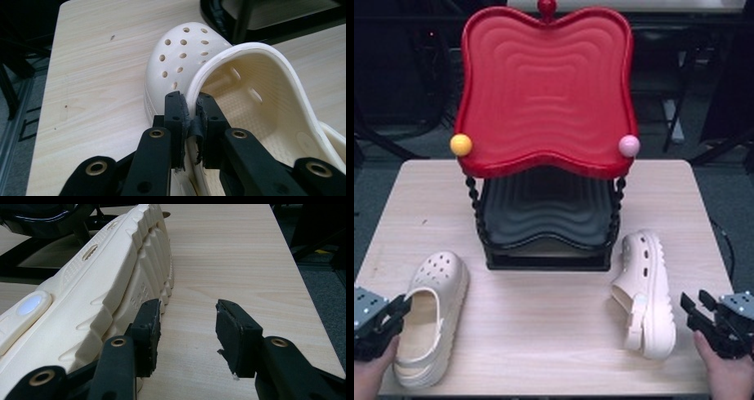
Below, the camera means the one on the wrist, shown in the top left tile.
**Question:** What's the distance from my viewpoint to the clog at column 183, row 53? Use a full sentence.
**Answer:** In this image, the depth of the clog at column 183, row 53 is roughly 16.8 cm.

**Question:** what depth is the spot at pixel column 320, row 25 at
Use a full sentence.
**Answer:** The camera is separated from the spot at pixel column 320, row 25 by 26.8 cm.

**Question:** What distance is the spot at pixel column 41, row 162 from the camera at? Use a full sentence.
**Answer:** The spot at pixel column 41, row 162 sits 19.2 cm from the camera.

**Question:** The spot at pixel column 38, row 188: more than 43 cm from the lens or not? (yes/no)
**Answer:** No

